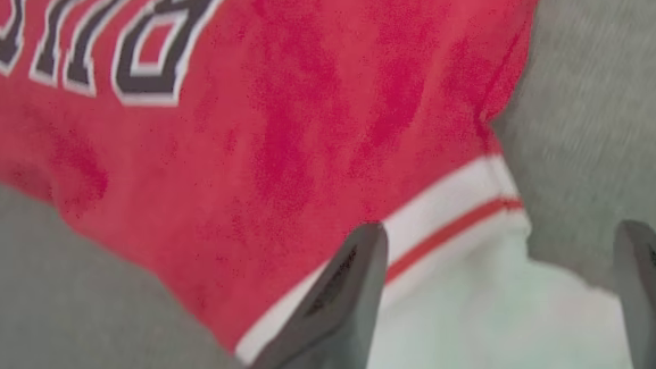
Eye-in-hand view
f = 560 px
Q: What's the 3D distance point (x=599, y=287) to point (x=462, y=81)? Use cm.
A: 6.7
Q: What's the 3D distance point (x=579, y=212) to point (x=565, y=103)? Use cm.
A: 3.0
Q: What's the 3D distance point (x=257, y=9) to point (x=544, y=249)? Use cm.
A: 10.9
Q: Point (x=19, y=311) nearer to the lens than point (x=579, y=212)? True or false?
A: False.
